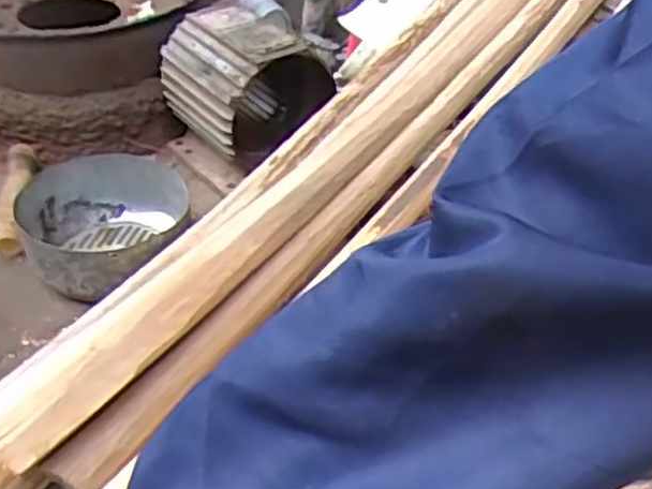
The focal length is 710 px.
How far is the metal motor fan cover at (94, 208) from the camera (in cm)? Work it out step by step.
Edges: (14, 221), (191, 221)
Real size ≈ 18.7 cm
Apparent size = 191 − 14 = 177 px
Distance = focal length × real size ÷ apparent size = 710 × 18.7 ÷ 177 = 75.0 cm
